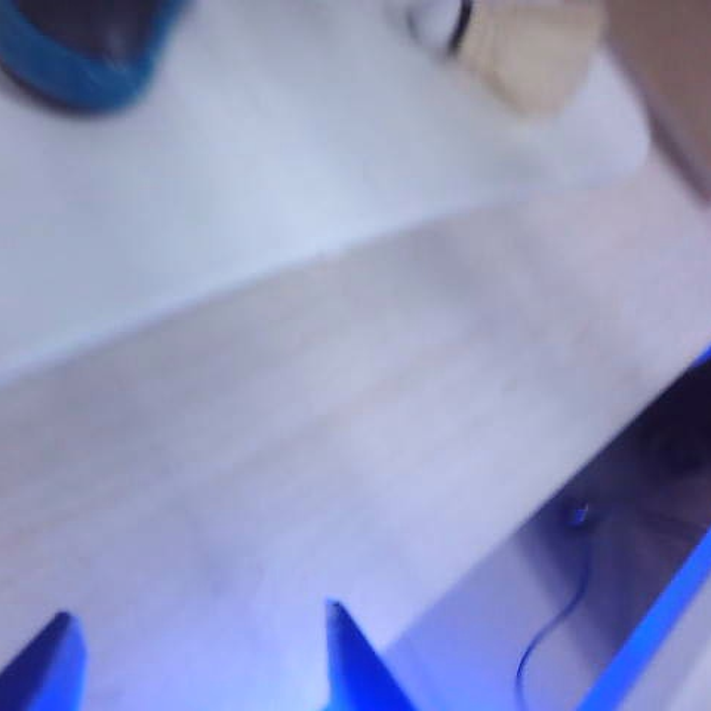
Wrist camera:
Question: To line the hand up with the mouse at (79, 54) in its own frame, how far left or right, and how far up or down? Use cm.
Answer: 5.1 cm left, then 6.0 cm up

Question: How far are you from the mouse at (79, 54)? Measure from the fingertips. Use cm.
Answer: 18.1 cm

